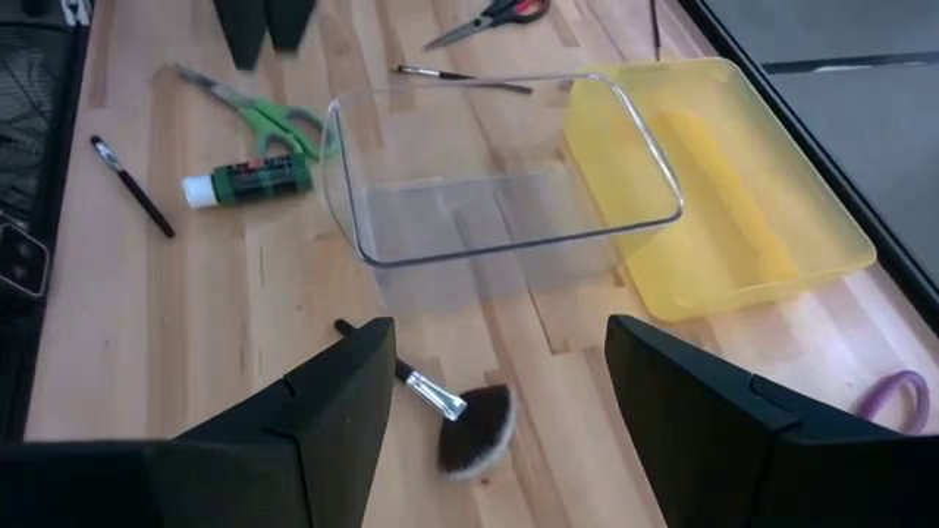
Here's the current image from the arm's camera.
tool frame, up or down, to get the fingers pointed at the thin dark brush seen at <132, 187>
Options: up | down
down
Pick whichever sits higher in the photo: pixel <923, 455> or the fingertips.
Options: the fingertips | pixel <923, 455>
the fingertips
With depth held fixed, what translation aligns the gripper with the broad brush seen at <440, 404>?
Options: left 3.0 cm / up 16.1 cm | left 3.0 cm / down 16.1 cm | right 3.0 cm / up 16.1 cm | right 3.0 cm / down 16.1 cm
left 3.0 cm / down 16.1 cm
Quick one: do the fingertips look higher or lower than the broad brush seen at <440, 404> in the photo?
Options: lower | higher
higher
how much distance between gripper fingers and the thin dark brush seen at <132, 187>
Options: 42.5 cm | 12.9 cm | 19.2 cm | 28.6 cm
42.5 cm
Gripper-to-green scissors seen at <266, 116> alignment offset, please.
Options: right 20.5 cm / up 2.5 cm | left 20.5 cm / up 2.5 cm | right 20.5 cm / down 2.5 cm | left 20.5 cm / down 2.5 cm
left 20.5 cm / up 2.5 cm
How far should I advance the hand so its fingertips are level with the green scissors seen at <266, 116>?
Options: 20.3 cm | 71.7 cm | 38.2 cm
38.2 cm
